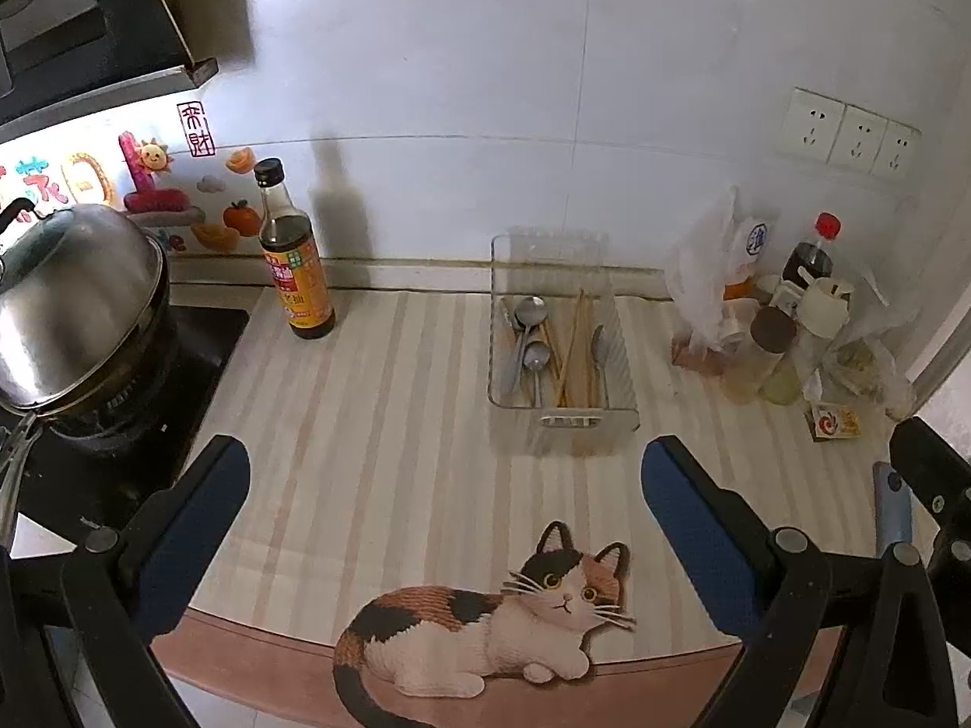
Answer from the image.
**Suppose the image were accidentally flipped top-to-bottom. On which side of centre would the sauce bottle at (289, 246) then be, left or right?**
left

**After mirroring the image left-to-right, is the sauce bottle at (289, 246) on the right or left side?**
right

